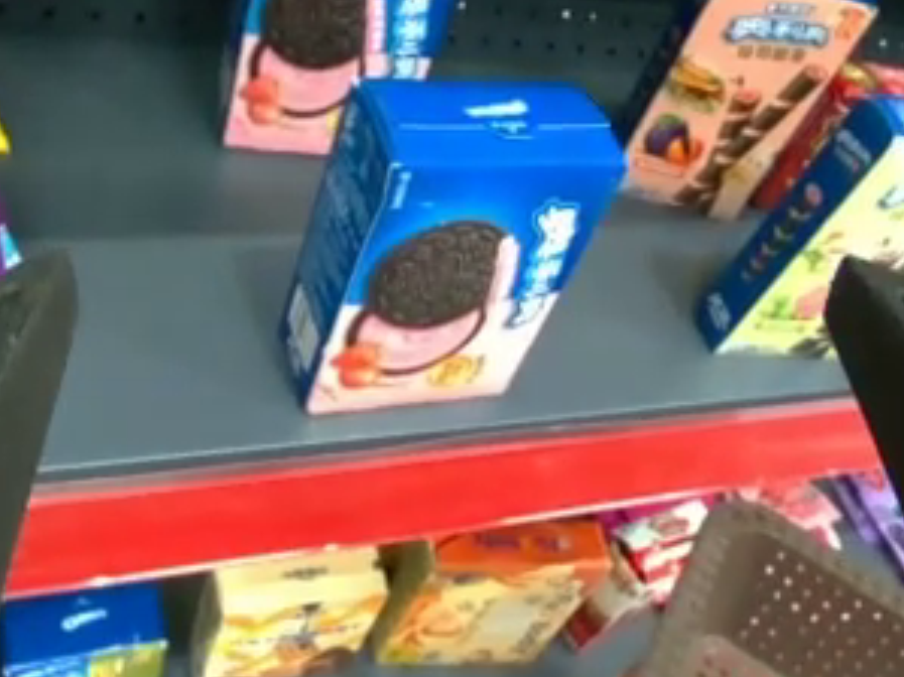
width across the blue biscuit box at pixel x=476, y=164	4.1 in
